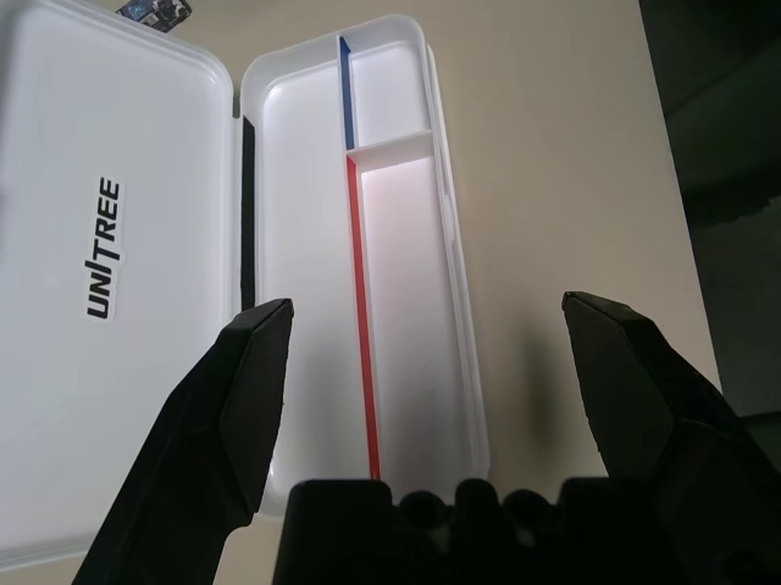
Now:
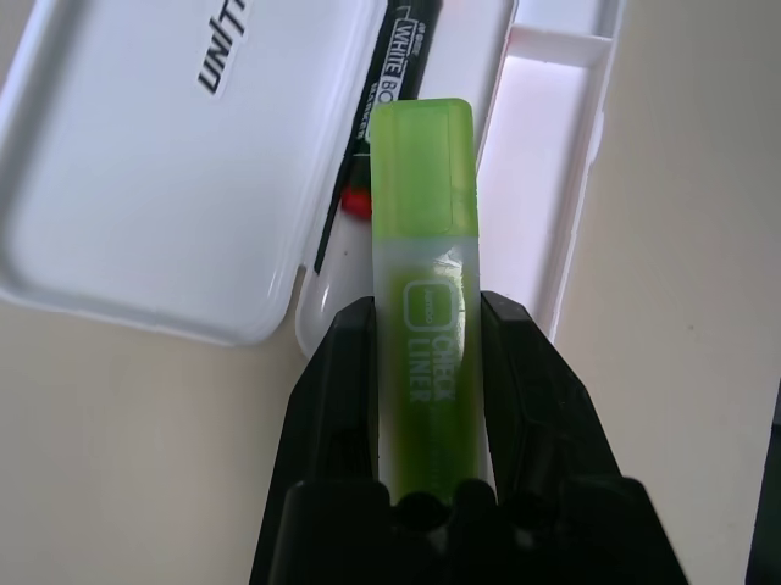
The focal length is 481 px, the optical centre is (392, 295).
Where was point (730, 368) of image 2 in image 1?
hidden
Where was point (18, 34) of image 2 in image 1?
out of view
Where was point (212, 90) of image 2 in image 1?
[103, 317]
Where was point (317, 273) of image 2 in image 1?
hidden
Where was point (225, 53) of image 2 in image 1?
[107, 281]
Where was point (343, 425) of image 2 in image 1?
on the gripper
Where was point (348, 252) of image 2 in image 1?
hidden
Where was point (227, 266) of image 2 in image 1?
hidden
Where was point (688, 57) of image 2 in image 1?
[519, 110]
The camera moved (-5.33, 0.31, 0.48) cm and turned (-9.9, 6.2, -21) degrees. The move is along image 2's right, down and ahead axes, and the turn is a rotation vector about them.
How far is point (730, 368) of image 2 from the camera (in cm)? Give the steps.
Match in image 1: hidden, so can't triangulate
Estimated depth ≈ 16.6 cm
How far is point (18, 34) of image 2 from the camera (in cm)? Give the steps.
Match in image 1: out of view, so can't triangulate
Estimated depth ≈ 20.6 cm
